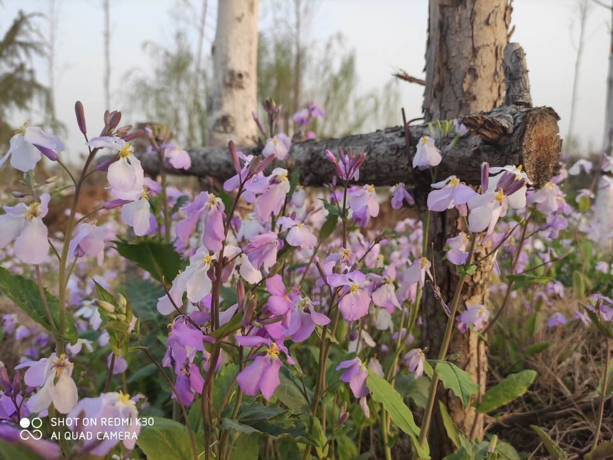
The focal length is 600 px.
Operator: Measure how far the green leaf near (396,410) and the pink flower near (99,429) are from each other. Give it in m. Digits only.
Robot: 0.192
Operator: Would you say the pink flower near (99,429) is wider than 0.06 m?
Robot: Nope
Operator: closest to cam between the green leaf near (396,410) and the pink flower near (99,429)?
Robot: pink flower
